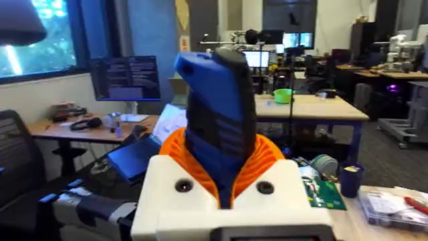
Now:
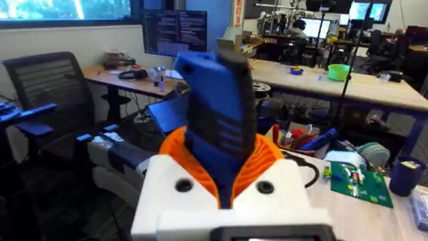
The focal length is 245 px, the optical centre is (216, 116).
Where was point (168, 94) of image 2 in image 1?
[126, 139]
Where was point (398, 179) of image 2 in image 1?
[345, 183]
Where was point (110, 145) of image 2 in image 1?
[78, 201]
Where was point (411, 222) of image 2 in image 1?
[363, 219]
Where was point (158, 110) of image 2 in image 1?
[118, 156]
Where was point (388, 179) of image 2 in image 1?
[338, 184]
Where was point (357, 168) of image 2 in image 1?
[312, 180]
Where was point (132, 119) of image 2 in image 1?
[89, 170]
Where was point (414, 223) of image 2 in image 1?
[365, 220]
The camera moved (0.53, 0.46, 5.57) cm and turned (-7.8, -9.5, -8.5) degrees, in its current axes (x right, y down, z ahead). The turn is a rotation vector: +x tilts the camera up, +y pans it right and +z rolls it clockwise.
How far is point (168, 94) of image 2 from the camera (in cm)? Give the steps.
Same point in image 1: (126, 139)
Lens distortion: small
Without the rotation = (126, 139) rotated by (7.8, 9.5, 8.5) degrees = (170, 95)
Shift in x = 170 - 168 = 2 px, too small to triangulate
Depth by eye ≈ 169.1 cm
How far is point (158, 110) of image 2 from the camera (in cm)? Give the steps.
Same point in image 1: (118, 156)
Lens distortion: small
Without the rotation = (118, 156) rotated by (7.8, 9.5, 8.5) degrees = (161, 110)
Shift in x = 161 - 158 = 3 px, too small to triangulate
Depth by eye ≈ 122.6 cm
